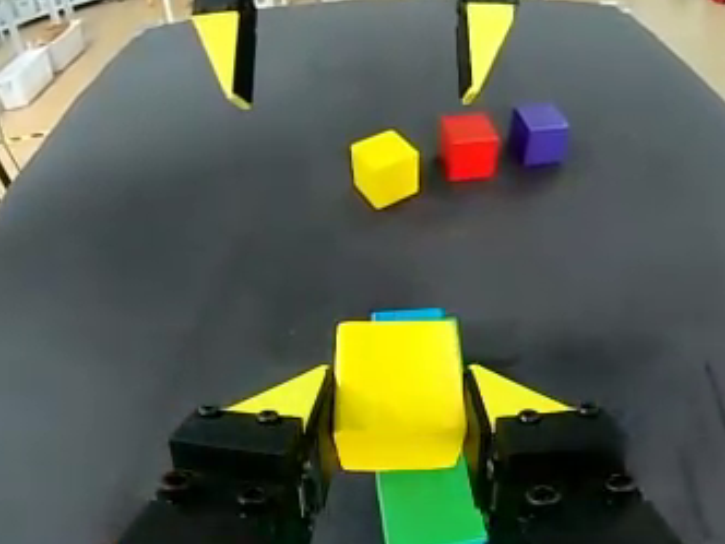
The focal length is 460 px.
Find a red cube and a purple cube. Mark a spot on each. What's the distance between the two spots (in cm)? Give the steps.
Red cube: pixel (468, 134), depth ≈ 28.2 cm
Purple cube: pixel (540, 127), depth ≈ 28.9 cm
Difference across the image ≈ 4.9 cm
Depth difference = 28.9 - 28.2 = 0.7 cm
Total distance = sqrt(difference across the image^2 + depth difference^2) = sqrt(4.9^2 + 0.7^2) = 4.9 cm
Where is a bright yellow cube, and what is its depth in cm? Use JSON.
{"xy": [398, 374], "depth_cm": 10.4}
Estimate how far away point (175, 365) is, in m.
0.193
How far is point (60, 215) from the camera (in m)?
0.268
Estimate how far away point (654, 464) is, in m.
0.157
